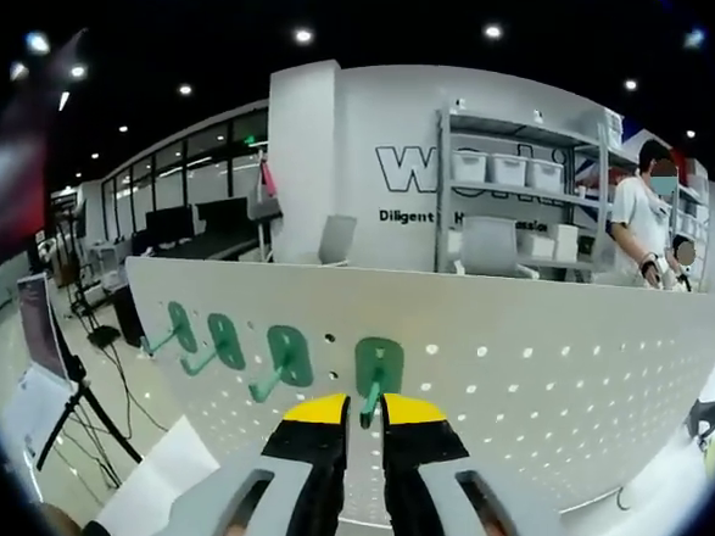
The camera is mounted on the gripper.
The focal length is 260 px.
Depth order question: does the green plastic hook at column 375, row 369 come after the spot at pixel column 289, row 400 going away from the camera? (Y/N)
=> N
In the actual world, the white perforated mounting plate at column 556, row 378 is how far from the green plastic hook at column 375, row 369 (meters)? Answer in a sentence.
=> From the white perforated mounting plate at column 556, row 378 to the green plastic hook at column 375, row 369 it is 0.107 m.
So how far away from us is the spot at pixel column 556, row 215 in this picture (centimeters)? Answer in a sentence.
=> The estimated depth of the spot at pixel column 556, row 215 from the camera is 204.6 cm.
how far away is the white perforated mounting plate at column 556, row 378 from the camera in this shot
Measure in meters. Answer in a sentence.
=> The camera sees the white perforated mounting plate at column 556, row 378 at a depth of 0.105 m.
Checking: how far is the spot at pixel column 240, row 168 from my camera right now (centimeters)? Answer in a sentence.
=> The range from the camera to the spot at pixel column 240, row 168 is 313.8 cm.
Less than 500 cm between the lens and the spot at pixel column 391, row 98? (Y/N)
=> Y
